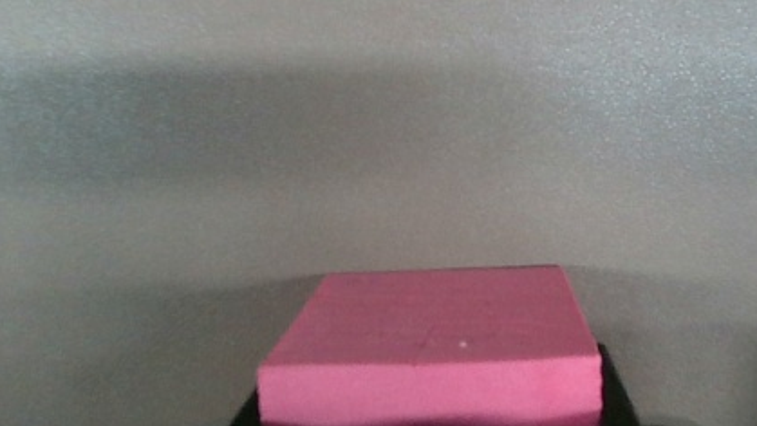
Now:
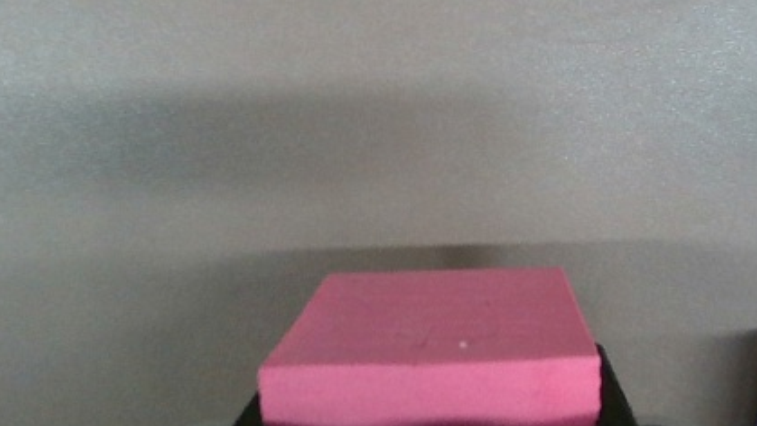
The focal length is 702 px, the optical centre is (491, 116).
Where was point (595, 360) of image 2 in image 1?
on the gripper
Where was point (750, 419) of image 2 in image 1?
out of view
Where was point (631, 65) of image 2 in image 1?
out of view
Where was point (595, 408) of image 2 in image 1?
on the gripper
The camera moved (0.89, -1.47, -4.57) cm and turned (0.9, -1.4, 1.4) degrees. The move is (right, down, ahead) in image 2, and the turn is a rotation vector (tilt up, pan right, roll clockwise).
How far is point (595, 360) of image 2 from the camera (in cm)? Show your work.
Match in image 1: it moves with the camera, so can't triangulate
Estimated depth ≈ 12.1 cm
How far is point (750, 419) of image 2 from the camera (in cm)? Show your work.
Match in image 1: out of view, so can't triangulate
Estimated depth ≈ 22.5 cm
